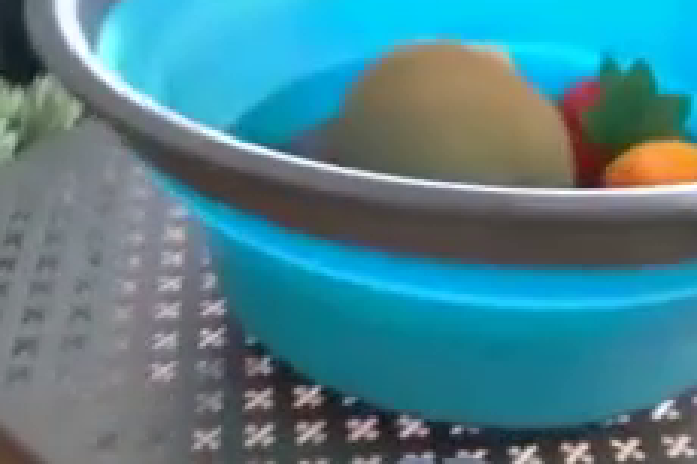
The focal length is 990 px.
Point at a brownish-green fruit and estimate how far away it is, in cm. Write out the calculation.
Location: (443, 116)
Endpoints: (348, 102), (562, 123)
Span in the image = sqrt((562 - 348)**2 + (123 - 102)**2) = 215 px
True span ~ 5.2 cm
Depth = focal length * true span / span in the image = 990 * 5.2 / 215 = 23.9 cm
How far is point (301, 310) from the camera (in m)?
0.18
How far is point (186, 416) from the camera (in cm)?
21.9
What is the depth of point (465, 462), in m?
0.10
